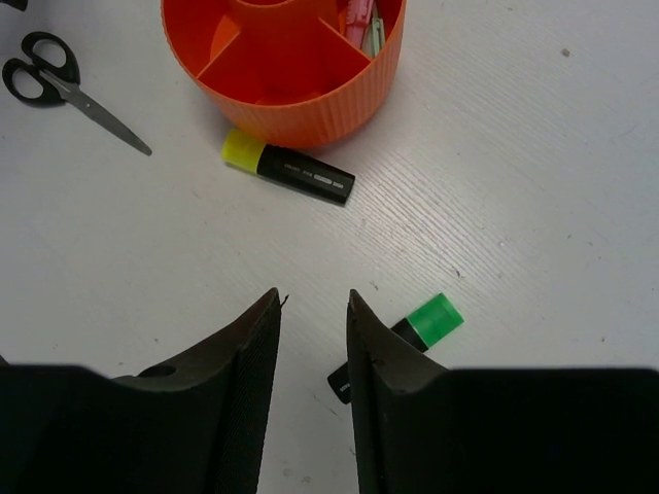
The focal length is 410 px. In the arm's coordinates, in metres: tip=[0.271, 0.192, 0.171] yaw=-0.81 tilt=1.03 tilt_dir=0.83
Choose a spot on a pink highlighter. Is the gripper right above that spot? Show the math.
Pink highlighter: at (355, 30)
Where the gripper would land: (345, 303)
Offset right in the image: about 0.010 m
Offset up in the image: about 0.181 m
Image right, in the arm's axes = (cos(yaw), sin(yaw)) = (cos(-0.81), sin(-0.81)) = (0.689, -0.724)
Image up, in the arm's axes = (-sin(yaw), cos(yaw)) = (0.724, 0.689)
Move = offset right * image right + offset up * image up = 0.010 * (0.689, -0.724) + 0.181 * (0.724, 0.689) = (0.138, 0.117) m
Target = tip + move = (0.271, 0.192) + (0.138, 0.117) = (0.409, 0.309) m
Distance to move = sqrt(0.138^2 + 0.117^2) = 0.181 m
Lined up (within 0.02 m)? 0.181 >= 0.02, so no
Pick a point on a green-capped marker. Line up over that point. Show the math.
Green-capped marker: at (438, 318)
Where the gripper would land: (345, 303)
Offset right in the image: about 0.066 m
Offset up in the image: about -0.010 m
Image right, in the arm's axes = (cos(yaw), sin(yaw)) = (cos(-0.81), sin(-0.81)) = (0.689, -0.724)
Image up, in the arm's axes = (-sin(yaw), cos(yaw)) = (0.724, 0.689)
Move = offset right * image right + offset up * image up = 0.066 * (0.689, -0.724) + (-0.010) * (0.724, 0.689) = (0.038, -0.055) m
Target = tip + move = (0.271, 0.192) + (0.038, -0.055) = (0.309, 0.137) m
Distance to move = sqrt(0.038^2 + (-0.055)^2) = 0.067 m
Already lined up (within 0.02 m)? 0.067 >= 0.02, so no
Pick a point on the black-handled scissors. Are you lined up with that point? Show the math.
Black-handled scissors: at (60, 81)
Where the gripper would land: (345, 303)
Offset right in the image: about -0.250 m
Offset up in the image: about 0.190 m
Image right, in the arm's axes = (cos(yaw), sin(yaw)) = (cos(-0.81), sin(-0.81)) = (0.689, -0.724)
Image up, in the arm's axes = (-sin(yaw), cos(yaw)) = (0.724, 0.689)
Move = offset right * image right + offset up * image up = -0.250 * (0.689, -0.724) + 0.190 * (0.724, 0.689) = (-0.035, 0.312) m
Target = tip + move = (0.271, 0.192) + (-0.035, 0.312) = (0.236, 0.504) m
Distance to move = sqrt((-0.035)^2 + 0.312^2) = 0.314 m
Lined up (within 0.02 m)? 0.314 >= 0.02, so no
